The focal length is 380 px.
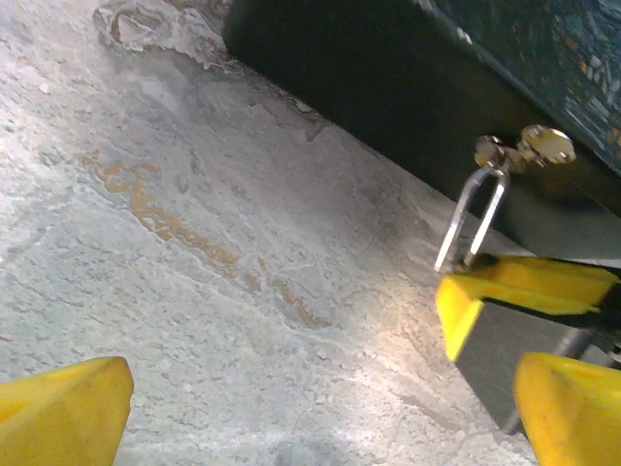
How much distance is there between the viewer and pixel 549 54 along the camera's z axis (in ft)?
0.418

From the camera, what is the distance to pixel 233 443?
0.530 ft

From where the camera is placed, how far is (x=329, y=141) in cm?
18.8

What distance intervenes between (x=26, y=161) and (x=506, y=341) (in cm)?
19.2

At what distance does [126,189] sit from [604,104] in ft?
0.601

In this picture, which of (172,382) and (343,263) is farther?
(343,263)

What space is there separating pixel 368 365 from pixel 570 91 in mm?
144

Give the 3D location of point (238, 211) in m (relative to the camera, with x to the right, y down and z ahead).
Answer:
(-0.034, -0.010, 0.168)

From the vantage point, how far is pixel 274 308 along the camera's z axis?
17.2cm

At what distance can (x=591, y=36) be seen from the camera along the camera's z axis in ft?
0.457

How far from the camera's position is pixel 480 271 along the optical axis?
203 millimetres

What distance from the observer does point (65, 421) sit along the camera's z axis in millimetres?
71

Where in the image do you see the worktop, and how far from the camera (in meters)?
(194,242), 0.160 meters

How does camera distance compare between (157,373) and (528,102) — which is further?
(157,373)

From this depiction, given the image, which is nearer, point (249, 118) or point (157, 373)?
point (157, 373)

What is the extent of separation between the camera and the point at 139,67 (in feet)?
0.505

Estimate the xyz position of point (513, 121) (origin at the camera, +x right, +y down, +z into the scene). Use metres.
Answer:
(0.070, -0.039, 0.133)

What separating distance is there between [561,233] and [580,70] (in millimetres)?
88
